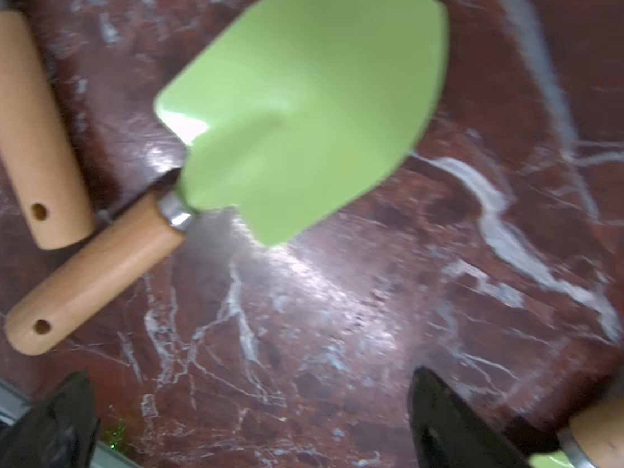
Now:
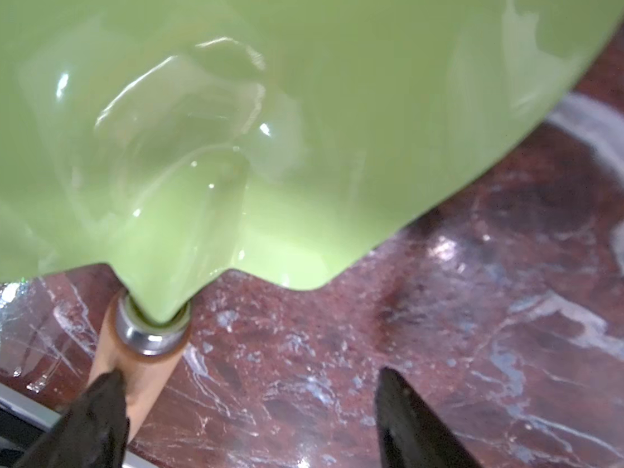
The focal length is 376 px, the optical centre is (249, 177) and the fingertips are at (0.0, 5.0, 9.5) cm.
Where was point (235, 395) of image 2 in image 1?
[274, 376]
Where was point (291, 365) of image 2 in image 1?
[319, 337]
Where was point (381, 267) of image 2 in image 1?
[377, 253]
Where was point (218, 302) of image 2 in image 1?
[277, 289]
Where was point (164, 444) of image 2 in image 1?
[198, 455]
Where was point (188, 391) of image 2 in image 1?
[236, 380]
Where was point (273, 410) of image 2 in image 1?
[301, 386]
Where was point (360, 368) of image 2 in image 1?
[364, 333]
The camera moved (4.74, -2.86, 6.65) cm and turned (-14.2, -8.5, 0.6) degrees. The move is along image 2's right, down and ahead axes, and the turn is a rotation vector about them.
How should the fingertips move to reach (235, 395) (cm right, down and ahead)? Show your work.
Match in image 1: (274, 376)
Lens distortion: small
Corrected for the turn = (274, 376) rotated by (14.2, 8.5, -0.6) degrees = (328, 271)
Disparity in y = 271 - 395 = -124 px
Pixels from centre = 271 - 177 = 94 px
Depth = (focal length · move down - pixels from centre · move ahead) / disparity = (376 · (-2.86) - 94 · 6.65) / (-124) = (-1075.36 - 625.1) / (-124) = -1700.46 / (-124) = 13.7 cm
Right of the camera ≈ -0.5 cm
Down from the camera ≈ 7.4 cm
Offset = (right, down, depth) - fingertips = (-0.5, 7.4, 13.7) - (0.0, 5.0, 9.5) = (-0.5, 2.4, 4.2) cm
Would the fingertips close on that exact spot? no
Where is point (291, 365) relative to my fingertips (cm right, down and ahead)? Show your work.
Match in image 1: (319, 337)
Lens distortion: small
Corrected for the turn = (319, 337) rotated by (14.2, 8.5, -0.6) degrees = (373, 238)
Disparity in y = 238 - 365 = -127 px
Pixels from centre = 238 - 177 = 61 px
Depth = (focal length · move down - pixels from centre · move ahead) / disparity = (376 · (-2.86) - 61 · 6.65) / (-127) = (-1075.36 - 405.65) / (-127) = -1481.01 / (-127) = 11.7 cm
Right of the camera ≈ 1.3 cm
Down from the camera ≈ 5.5 cm
Offset = (right, down, depth) - fingertips = (1.3, 5.5, 11.7) - (0.0, 5.0, 9.5) = (1.3, 0.5, 2.2) cm
Would the fingertips close on that exact spot? no
